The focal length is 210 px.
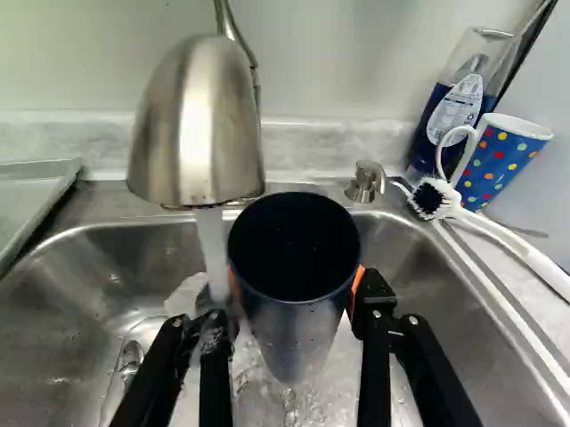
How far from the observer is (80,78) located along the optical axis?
0.287 meters

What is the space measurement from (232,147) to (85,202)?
361 millimetres

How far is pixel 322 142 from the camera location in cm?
38.9

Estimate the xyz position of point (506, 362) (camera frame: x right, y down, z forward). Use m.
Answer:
(0.227, 0.150, 0.217)

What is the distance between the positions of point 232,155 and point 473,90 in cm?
40.1

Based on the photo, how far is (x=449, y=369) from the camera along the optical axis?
9.3cm

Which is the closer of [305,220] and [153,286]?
[305,220]

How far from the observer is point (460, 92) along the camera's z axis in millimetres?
313

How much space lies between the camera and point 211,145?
76mm

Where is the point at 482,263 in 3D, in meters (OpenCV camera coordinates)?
(0.257, 0.057, 0.285)

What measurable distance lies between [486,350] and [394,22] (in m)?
0.451

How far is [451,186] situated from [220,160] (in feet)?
1.194

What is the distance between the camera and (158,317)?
14.64 inches

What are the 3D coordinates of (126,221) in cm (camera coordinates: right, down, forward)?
(-22.7, -0.1, 28.8)

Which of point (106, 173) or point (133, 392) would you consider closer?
point (133, 392)

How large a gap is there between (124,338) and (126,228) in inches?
7.74

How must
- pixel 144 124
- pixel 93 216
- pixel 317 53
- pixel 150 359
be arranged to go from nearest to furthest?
pixel 144 124 < pixel 150 359 < pixel 93 216 < pixel 317 53

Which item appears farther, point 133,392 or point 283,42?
point 283,42

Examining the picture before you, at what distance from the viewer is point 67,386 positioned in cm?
24.9

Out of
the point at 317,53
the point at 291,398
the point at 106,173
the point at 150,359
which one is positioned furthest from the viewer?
the point at 106,173

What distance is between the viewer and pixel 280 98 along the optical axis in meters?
0.350

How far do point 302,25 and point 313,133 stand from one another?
0.147 meters

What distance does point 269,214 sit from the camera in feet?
0.480
